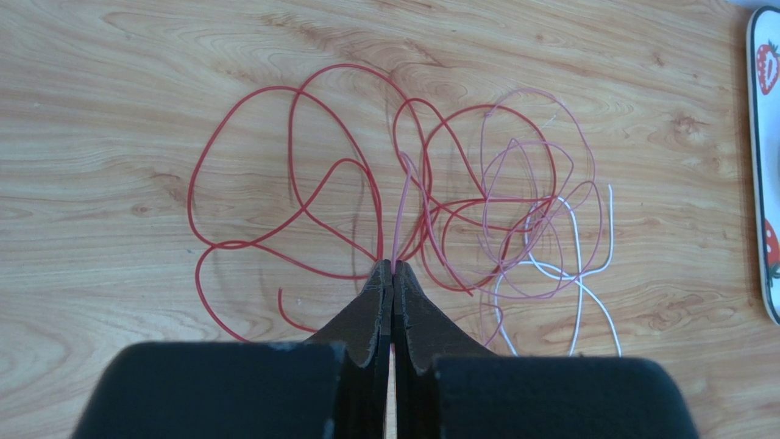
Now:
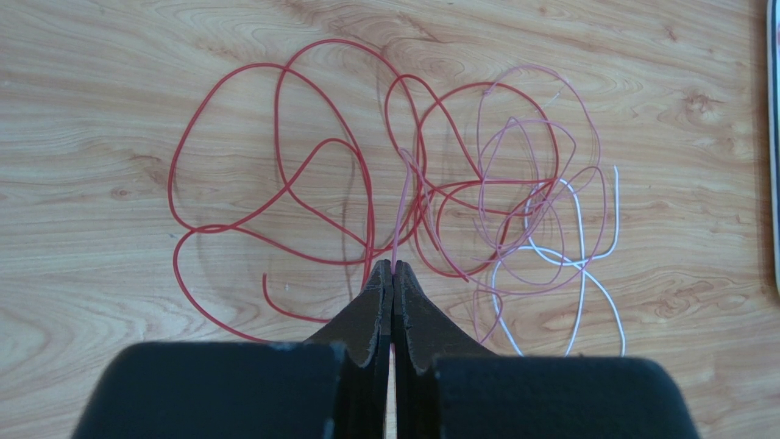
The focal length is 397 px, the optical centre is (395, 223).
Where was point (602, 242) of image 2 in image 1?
[598, 257]
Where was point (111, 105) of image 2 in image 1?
[134, 126]
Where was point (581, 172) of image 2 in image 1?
[577, 189]
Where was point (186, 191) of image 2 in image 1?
[203, 208]
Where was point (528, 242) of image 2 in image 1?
[528, 257]
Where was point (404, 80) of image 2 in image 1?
[412, 103]
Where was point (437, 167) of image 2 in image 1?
[442, 185]
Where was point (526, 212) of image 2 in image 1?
[526, 228]
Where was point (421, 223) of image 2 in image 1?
[428, 239]
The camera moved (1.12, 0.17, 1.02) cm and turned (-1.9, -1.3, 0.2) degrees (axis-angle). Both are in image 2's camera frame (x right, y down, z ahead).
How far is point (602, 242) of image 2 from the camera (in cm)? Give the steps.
In image 1: (598, 257)
Lens distortion: small
With the camera's turn undone = (598, 257) rotated by (1.9, 1.3, -0.2) degrees = (609, 243)
Shift in x = 609 - 602 = 7 px, too small to triangulate
Estimated depth ≈ 32.9 cm
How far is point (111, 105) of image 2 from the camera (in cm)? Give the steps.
In image 1: (134, 126)
Lens distortion: small
With the camera's turn undone = (134, 126) rotated by (1.9, 1.3, -0.2) degrees = (144, 114)
Shift in x = 144 - 111 = 33 px
Pixels from centre = 144 - 395 = -251 px
Depth = (focal length × move right - pixels from centre × move ahead) / shift = (397 × 1.12 - (-251) × 1.02) / 33 = (444.64 - (-256.02)) / 33 = 700.66 / 33 = 21.2 cm
